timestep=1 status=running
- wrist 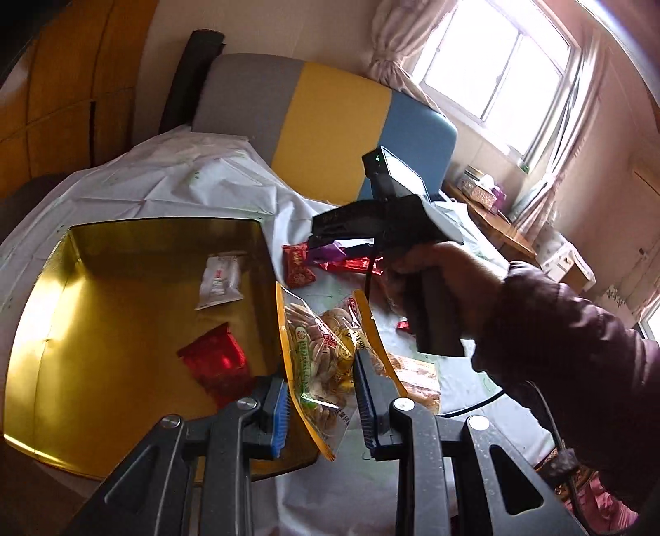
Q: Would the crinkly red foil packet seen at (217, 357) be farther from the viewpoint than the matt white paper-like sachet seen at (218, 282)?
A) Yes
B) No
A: B) No
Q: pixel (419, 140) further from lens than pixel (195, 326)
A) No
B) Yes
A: B) Yes
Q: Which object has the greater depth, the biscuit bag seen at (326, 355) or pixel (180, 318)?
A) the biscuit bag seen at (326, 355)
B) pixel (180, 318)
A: B) pixel (180, 318)
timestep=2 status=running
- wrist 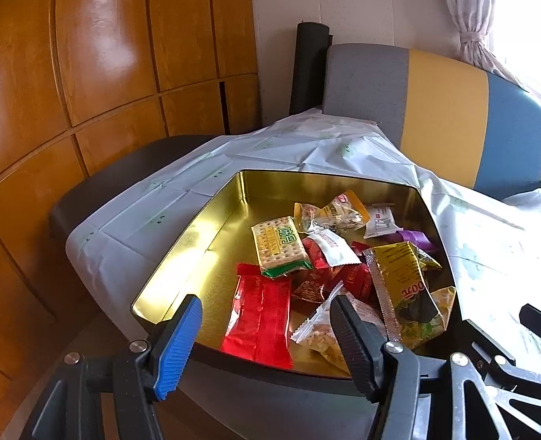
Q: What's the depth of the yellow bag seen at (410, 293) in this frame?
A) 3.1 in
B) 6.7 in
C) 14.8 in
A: B) 6.7 in
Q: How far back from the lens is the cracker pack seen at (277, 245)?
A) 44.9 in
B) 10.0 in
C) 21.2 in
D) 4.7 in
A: B) 10.0 in
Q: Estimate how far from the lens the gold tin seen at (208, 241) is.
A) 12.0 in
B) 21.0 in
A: A) 12.0 in
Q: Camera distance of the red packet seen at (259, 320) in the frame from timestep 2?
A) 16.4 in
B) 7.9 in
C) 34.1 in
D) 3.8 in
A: B) 7.9 in
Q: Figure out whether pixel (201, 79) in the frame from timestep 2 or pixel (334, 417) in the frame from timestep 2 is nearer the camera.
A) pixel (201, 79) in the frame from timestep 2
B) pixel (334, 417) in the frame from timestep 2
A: B) pixel (334, 417) in the frame from timestep 2
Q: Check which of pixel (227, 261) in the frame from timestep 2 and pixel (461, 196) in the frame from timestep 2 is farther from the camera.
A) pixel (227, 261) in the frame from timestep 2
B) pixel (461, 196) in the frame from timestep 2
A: B) pixel (461, 196) in the frame from timestep 2
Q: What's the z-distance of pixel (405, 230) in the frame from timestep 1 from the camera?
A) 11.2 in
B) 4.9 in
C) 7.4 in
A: C) 7.4 in
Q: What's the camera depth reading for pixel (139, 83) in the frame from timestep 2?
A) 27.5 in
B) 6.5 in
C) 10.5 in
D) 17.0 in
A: A) 27.5 in
